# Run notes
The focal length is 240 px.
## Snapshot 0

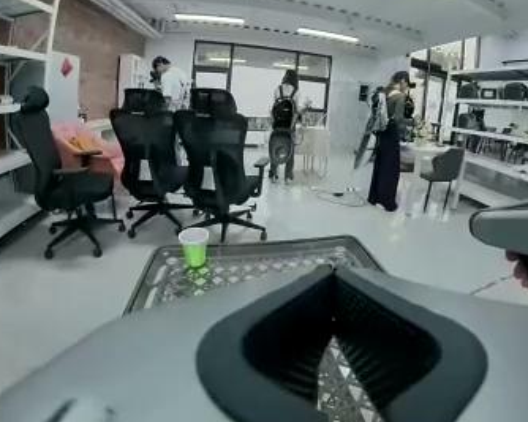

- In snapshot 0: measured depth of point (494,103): 1.79 m
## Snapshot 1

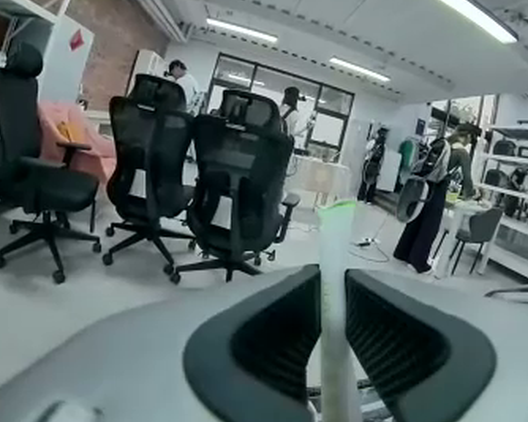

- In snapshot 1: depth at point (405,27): 2.17 m
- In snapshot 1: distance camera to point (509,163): 2.06 m
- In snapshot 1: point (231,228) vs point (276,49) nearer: point (231,228)
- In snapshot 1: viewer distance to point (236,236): 1.25 m
